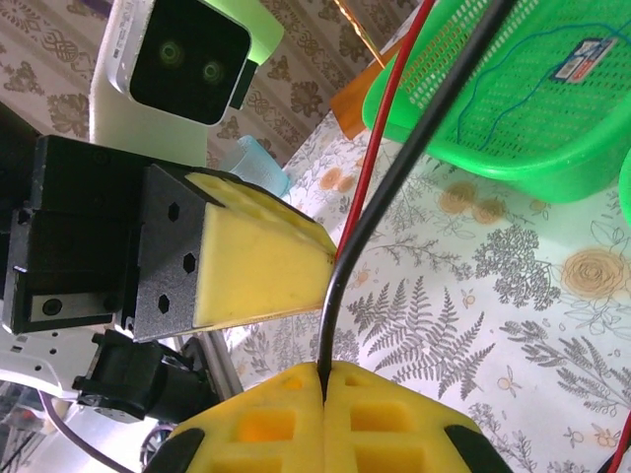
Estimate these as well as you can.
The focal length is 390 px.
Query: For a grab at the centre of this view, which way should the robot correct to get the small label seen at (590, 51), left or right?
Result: right
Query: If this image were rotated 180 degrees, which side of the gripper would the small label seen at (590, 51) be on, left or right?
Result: left
